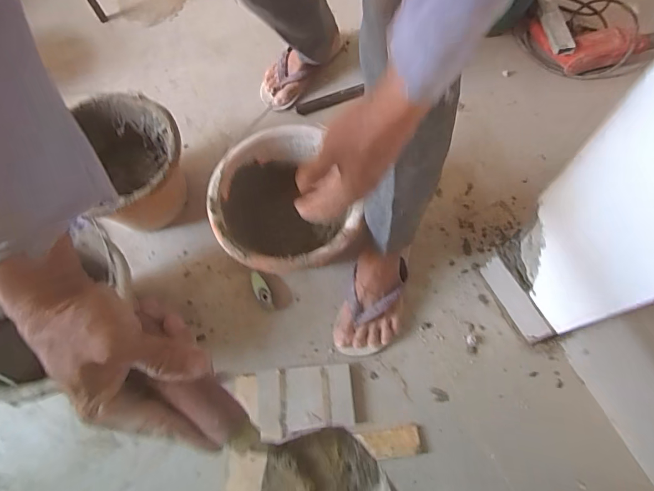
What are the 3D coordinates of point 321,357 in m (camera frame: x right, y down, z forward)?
(-0.009, 0.193, 0.682)

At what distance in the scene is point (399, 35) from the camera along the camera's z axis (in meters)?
0.278

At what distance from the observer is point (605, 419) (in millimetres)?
620

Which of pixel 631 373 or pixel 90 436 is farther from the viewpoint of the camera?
pixel 90 436

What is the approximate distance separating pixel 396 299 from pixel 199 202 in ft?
1.424

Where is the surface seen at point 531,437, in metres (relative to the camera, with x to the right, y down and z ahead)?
(0.320, 0.299, 0.619)

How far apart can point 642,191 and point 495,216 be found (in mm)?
434

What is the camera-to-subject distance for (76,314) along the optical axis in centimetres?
24.2

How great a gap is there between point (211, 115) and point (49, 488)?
2.457 feet

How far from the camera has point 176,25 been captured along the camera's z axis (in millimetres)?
1024

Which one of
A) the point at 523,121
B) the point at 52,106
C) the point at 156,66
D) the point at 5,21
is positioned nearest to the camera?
the point at 5,21

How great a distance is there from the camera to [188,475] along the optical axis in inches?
24.32

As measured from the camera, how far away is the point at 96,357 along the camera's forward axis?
0.234 meters

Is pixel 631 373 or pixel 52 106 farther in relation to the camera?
pixel 631 373

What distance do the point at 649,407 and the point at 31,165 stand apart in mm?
717

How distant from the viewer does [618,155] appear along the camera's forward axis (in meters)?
0.342

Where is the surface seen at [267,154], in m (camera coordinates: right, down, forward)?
(-0.105, -0.161, 0.699)

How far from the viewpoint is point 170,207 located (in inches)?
31.84

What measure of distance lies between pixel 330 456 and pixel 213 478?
41.5 centimetres

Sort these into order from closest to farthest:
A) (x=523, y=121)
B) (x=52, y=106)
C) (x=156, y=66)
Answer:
(x=52, y=106)
(x=523, y=121)
(x=156, y=66)

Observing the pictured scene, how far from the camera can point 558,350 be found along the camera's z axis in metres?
0.665

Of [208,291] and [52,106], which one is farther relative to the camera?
[208,291]

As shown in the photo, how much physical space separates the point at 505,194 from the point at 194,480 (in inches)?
29.35
